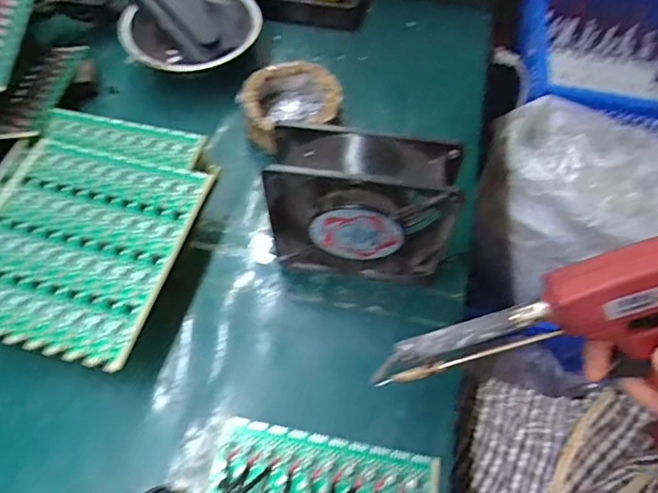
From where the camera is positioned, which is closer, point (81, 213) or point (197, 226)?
point (81, 213)

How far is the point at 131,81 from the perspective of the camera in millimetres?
468

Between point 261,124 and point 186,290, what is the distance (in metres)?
0.148

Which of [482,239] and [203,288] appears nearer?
[203,288]

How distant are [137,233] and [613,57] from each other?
62.64 inches

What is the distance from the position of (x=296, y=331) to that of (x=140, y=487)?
13.7 cm

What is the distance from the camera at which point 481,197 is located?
89.0 centimetres

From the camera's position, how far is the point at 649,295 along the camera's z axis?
0.228 meters

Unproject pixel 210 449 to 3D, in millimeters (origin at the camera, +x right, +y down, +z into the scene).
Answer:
(-76, 131, 311)

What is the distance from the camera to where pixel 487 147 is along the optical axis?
0.806 m

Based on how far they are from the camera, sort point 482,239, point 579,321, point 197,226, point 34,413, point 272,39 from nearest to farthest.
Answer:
point 579,321, point 34,413, point 197,226, point 272,39, point 482,239

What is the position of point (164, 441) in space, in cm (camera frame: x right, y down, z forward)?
(-10.7, 12.7, 31.3)

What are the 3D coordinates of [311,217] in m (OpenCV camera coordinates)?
(-0.011, -0.019, 0.311)

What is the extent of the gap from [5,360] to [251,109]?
0.257 metres

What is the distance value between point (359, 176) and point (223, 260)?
0.154 meters

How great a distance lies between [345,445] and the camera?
1.022 feet

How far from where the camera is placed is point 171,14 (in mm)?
443

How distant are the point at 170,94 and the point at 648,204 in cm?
80.2

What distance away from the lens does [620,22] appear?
1.452 meters

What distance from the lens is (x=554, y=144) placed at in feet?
3.057

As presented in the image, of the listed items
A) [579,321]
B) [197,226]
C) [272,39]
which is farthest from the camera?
[272,39]

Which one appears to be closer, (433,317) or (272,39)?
(433,317)

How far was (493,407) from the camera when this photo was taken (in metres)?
0.433
